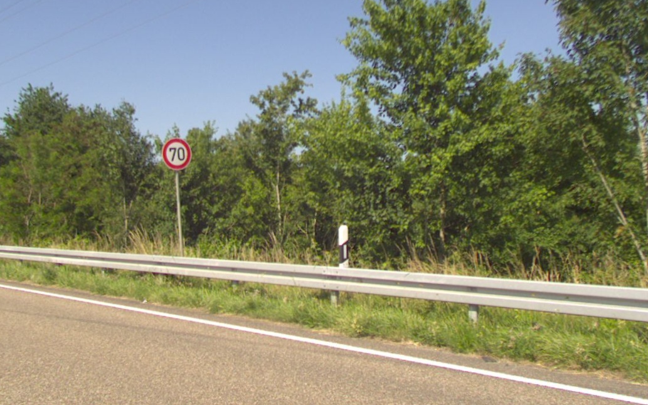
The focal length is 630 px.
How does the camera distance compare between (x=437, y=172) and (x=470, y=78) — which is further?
(x=470, y=78)

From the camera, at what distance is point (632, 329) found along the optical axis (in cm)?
743

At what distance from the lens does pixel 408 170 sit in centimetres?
1182

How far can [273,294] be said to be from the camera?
32.8 feet

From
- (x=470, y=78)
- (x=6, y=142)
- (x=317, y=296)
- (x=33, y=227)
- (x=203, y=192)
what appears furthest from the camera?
(x=6, y=142)

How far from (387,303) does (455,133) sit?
4.58 metres

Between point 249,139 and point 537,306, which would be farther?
point 249,139

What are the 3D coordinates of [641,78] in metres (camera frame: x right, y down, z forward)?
(5.54, -2.12, 11.87)

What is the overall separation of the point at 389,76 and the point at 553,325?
23.6 feet

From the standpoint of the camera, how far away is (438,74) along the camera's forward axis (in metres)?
12.2

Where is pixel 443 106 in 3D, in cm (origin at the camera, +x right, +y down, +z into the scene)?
(218, -175, 1207)

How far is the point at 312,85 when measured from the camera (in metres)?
17.6

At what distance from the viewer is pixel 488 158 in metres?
13.9

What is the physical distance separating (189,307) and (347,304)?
108 inches

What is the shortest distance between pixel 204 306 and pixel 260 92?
9.21 metres

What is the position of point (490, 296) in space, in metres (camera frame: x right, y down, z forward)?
(1.79, 1.01, 7.11)

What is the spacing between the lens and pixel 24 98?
4361cm

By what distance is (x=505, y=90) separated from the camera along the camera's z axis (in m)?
12.9

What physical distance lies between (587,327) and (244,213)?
53.3 ft

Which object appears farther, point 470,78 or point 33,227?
point 33,227

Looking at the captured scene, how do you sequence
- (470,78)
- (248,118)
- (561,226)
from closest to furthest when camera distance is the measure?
1. (470,78)
2. (248,118)
3. (561,226)

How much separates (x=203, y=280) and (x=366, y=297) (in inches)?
141

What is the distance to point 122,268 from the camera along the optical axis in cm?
1173
